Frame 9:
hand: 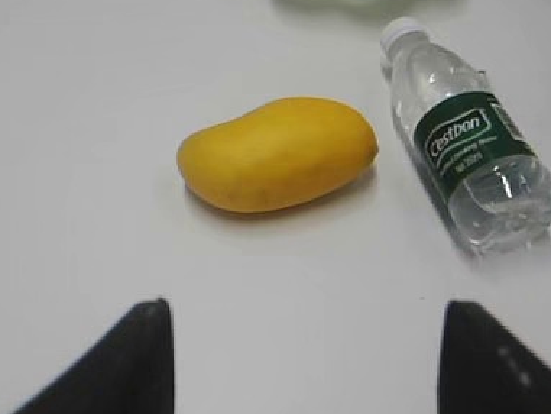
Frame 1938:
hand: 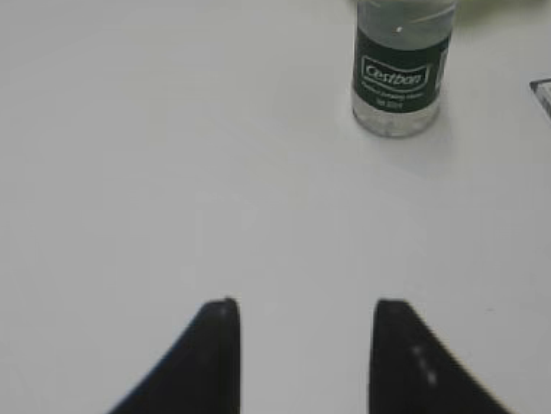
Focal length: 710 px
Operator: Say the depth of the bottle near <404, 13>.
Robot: Roughly 0.394m
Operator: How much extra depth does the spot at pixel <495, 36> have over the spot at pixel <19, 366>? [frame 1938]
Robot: Roughly 0.156m
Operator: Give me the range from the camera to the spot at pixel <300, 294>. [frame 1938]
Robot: Roughly 0.400m
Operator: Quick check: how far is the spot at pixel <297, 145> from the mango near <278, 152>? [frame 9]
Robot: Roughly 0.012m
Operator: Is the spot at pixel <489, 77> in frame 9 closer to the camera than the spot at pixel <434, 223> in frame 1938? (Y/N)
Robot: N
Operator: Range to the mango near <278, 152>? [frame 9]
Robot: Roughly 0.401m
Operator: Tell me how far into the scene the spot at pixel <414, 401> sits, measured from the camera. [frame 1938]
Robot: Roughly 0.087m
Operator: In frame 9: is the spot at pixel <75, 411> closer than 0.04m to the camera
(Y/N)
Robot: N
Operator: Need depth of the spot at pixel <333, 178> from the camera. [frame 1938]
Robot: Roughly 0.451m
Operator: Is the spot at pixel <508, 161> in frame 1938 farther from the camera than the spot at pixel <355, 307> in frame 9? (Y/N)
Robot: Y
